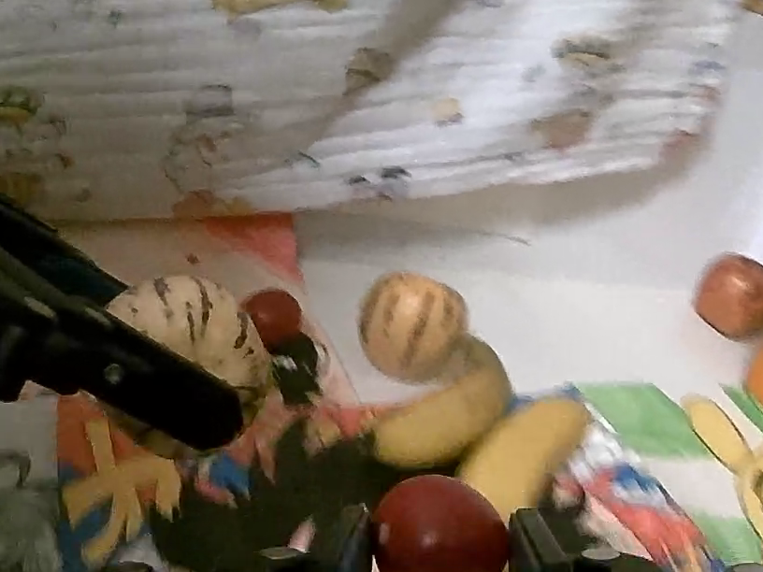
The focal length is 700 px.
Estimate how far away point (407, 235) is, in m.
0.44
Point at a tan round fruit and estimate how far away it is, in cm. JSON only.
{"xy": [413, 319], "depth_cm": 32.0}
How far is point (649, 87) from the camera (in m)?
0.39
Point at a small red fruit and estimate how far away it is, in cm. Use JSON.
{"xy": [439, 538], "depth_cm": 14.0}
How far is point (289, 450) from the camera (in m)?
0.28
